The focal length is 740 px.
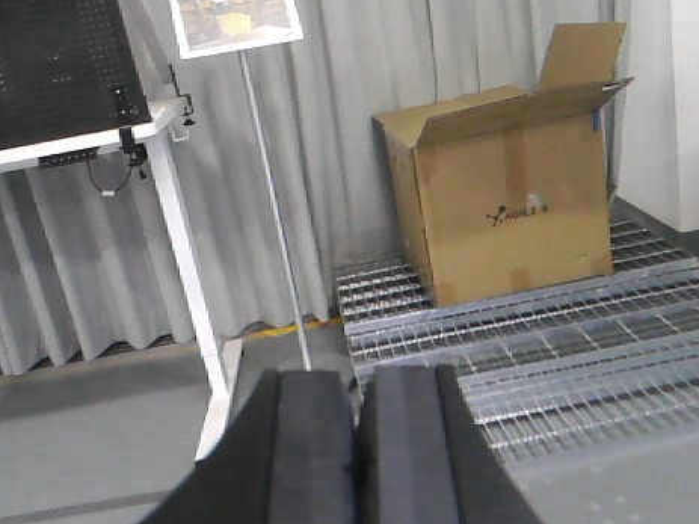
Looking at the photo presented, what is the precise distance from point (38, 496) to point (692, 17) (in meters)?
2.267

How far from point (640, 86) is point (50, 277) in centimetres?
201.5

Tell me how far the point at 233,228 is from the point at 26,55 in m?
0.970

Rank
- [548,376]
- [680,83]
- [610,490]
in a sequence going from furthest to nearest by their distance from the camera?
[680,83] → [548,376] → [610,490]

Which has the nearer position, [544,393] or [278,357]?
[544,393]

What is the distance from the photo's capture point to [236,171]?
2395mm

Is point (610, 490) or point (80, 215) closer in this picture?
point (610, 490)

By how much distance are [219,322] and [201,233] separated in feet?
1.021

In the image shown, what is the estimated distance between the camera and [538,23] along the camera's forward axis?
2304mm

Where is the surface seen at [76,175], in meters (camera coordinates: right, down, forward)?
(-0.850, -0.269, 2.332)

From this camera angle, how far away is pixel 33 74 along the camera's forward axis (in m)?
1.614

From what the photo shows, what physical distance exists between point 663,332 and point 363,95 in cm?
118.2

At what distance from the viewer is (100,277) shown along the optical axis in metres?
2.468

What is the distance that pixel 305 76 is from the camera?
2.356 metres

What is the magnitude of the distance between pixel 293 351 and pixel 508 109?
106.4cm

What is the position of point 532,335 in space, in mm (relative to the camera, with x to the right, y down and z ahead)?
(464, 187, 1901)

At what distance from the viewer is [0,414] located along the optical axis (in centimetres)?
232.9

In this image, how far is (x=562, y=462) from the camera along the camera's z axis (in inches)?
64.94

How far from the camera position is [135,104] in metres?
1.635

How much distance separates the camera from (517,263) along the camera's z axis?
6.395ft

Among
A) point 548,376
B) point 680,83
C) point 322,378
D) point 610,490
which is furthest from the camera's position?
point 680,83

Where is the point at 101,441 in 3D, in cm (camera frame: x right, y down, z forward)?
(-67.4, 48.9, 207.4)

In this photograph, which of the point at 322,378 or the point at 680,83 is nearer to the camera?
the point at 322,378
